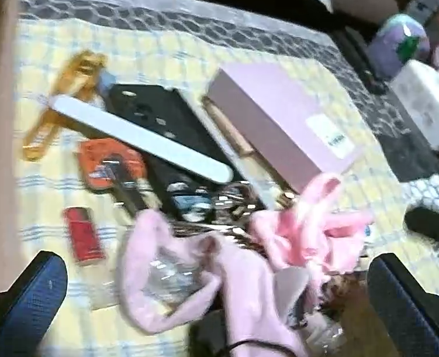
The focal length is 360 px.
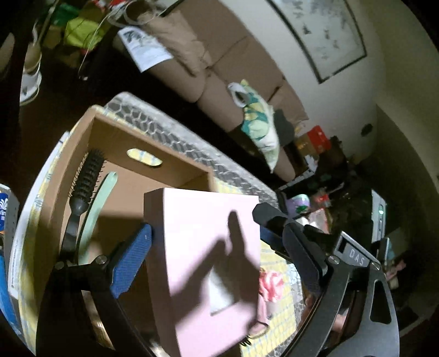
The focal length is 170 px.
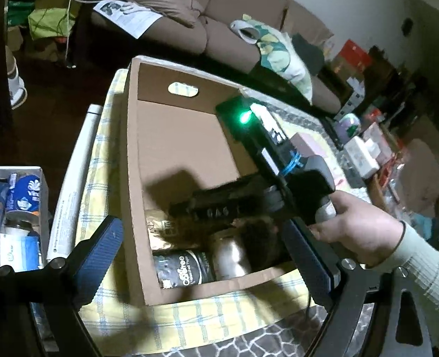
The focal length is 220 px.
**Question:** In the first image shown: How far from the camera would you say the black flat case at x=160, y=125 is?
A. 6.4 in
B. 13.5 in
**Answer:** B

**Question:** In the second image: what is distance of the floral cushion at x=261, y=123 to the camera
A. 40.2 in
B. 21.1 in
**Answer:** A

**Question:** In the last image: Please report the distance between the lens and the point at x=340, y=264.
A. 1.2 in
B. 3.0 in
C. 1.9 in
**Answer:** B

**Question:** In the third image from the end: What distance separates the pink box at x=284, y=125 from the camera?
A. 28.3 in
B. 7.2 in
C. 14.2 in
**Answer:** C

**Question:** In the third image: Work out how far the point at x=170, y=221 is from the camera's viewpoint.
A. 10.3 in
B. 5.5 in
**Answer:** A

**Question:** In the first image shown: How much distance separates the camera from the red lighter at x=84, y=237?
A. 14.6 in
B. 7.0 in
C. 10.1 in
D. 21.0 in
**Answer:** C

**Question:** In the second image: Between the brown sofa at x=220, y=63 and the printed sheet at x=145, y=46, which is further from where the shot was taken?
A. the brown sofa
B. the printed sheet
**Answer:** A

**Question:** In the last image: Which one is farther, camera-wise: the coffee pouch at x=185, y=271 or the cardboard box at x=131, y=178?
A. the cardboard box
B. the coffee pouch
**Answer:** B

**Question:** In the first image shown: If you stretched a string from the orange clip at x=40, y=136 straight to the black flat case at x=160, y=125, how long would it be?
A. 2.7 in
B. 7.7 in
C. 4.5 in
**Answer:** C

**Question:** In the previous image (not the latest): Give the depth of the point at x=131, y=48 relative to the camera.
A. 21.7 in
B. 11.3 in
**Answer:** A

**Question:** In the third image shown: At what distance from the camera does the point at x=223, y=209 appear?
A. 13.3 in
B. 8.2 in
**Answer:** B

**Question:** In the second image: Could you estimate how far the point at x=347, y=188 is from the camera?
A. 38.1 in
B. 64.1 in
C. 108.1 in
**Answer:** C

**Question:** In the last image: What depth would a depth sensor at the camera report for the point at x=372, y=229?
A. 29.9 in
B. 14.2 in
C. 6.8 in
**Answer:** C

